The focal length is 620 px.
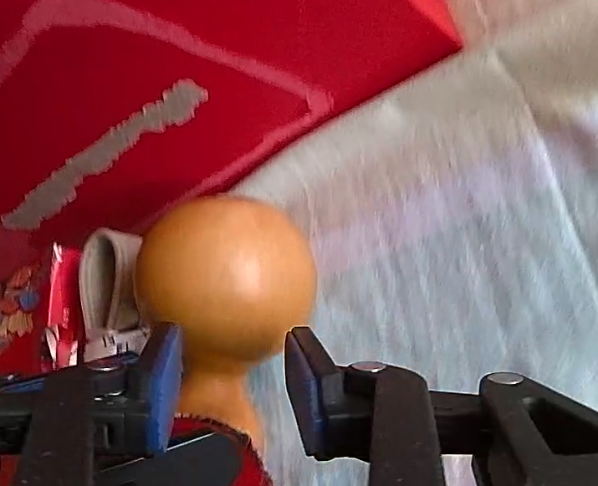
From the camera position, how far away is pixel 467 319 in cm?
15.8

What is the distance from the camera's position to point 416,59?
0.594 ft

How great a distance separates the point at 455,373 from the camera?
156 millimetres

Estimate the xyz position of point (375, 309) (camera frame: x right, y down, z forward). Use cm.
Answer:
(2.2, 1.9, 18.0)

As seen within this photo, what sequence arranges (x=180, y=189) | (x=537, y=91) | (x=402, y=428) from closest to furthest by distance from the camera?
(x=402, y=428) → (x=537, y=91) → (x=180, y=189)

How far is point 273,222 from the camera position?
175mm

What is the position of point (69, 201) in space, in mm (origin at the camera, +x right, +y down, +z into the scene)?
(-88, -15, 230)

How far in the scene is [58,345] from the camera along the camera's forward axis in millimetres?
217

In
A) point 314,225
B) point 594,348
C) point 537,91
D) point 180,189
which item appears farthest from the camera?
point 180,189

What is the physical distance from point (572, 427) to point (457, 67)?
12.4cm

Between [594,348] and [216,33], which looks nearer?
[594,348]

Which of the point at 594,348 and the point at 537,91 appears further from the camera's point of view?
the point at 537,91

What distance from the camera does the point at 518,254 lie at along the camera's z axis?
0.503 feet

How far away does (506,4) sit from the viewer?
0.173 meters

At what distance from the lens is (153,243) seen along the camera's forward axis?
6.81 inches

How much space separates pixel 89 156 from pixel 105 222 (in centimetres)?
4.8

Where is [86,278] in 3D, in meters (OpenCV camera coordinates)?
(-0.075, 0.013, 0.215)

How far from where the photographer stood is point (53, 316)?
220 mm

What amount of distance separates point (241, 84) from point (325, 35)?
0.031 metres

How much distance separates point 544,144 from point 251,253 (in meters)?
0.084

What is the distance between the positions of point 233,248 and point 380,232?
1.82 inches

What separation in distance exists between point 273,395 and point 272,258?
5.2cm

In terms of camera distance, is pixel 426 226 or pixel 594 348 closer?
pixel 594 348
